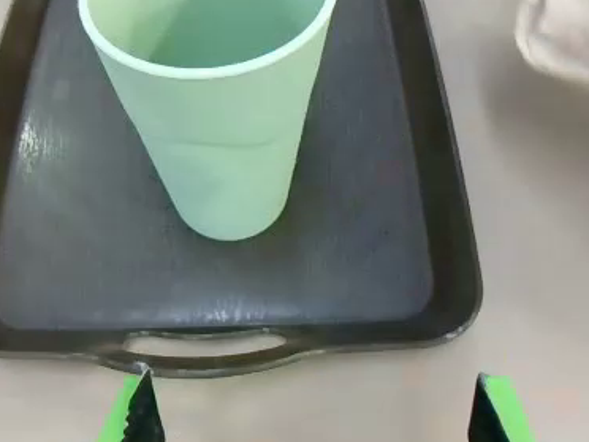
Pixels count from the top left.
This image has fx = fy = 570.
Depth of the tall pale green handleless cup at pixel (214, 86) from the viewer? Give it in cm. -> Around 16.8 cm.
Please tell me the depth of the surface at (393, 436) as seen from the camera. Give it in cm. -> I'd say 27.1 cm.
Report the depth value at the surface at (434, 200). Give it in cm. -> Looks like 31.4 cm.
